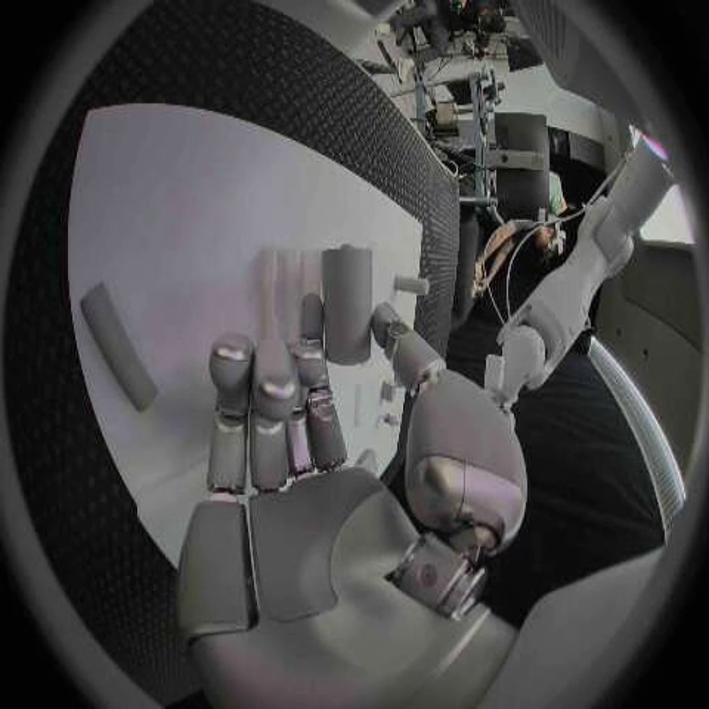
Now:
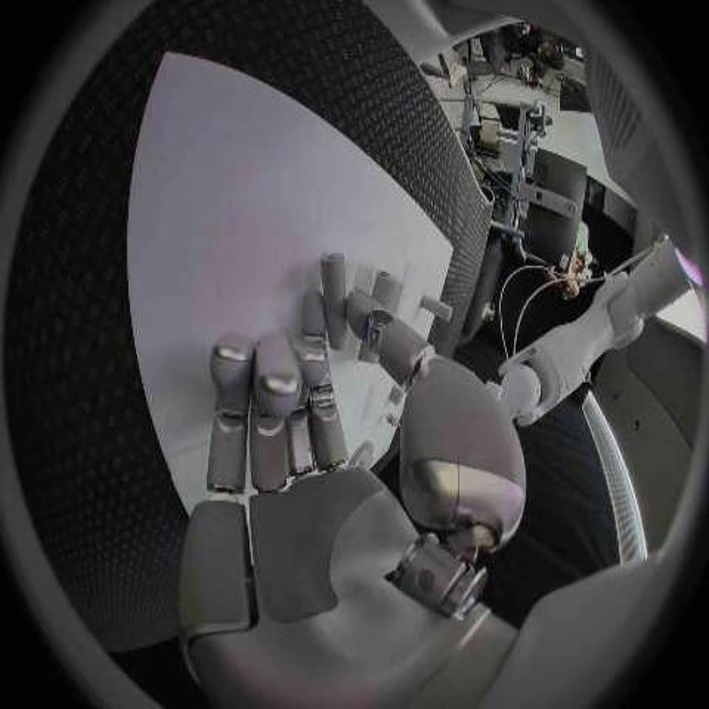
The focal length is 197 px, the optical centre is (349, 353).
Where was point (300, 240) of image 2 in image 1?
[242, 242]
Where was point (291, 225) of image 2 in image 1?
[230, 229]
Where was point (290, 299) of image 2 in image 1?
[241, 306]
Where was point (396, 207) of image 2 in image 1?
[348, 191]
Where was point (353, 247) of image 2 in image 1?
[305, 239]
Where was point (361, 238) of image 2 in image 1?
[312, 229]
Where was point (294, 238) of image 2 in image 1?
[236, 242]
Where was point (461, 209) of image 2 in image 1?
[425, 185]
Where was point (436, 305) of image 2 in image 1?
[414, 284]
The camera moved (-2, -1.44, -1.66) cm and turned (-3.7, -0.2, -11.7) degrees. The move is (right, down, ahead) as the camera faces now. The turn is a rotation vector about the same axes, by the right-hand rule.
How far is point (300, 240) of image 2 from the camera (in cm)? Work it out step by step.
Match in image 1: (242, 242)
Lens distortion: too large to triangulate
Depth by eye ≈ 11.3 cm
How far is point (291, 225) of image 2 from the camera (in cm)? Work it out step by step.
Match in image 1: (230, 229)
Lens distortion: too large to triangulate
Depth by eye ≈ 10.5 cm
